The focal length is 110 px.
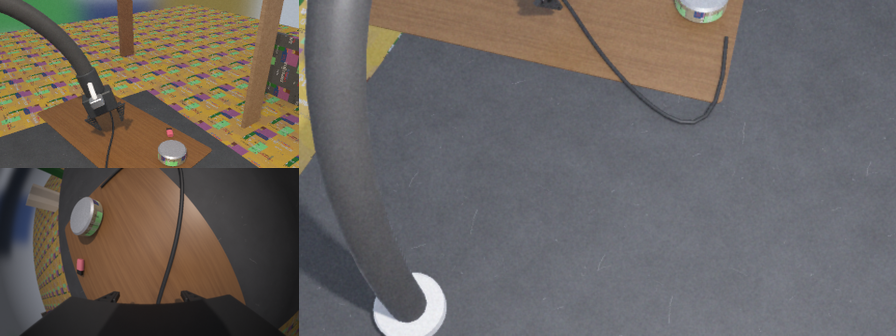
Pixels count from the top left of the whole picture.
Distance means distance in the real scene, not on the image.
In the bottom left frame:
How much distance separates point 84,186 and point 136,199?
20.2 centimetres

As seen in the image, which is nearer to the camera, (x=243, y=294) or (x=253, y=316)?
(x=253, y=316)

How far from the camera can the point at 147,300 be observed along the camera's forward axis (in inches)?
6.87

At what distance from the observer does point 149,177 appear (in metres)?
0.174

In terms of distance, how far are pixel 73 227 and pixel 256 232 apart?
351 mm

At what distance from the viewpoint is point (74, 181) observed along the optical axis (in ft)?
0.874

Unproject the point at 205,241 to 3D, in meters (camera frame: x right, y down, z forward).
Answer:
(0.082, -0.015, 0.146)

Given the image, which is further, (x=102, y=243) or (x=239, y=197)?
(x=102, y=243)

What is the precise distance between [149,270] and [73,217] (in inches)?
7.88

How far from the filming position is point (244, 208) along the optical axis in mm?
122

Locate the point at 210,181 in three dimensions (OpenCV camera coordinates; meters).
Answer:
(0.105, -0.122, 0.140)

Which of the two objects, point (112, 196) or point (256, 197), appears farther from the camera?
point (112, 196)

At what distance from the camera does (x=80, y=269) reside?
0.704 ft

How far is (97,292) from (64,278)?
1.861 metres

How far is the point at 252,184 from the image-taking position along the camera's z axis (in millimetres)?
110

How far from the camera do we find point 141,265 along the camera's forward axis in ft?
0.583

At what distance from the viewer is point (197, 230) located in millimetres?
149
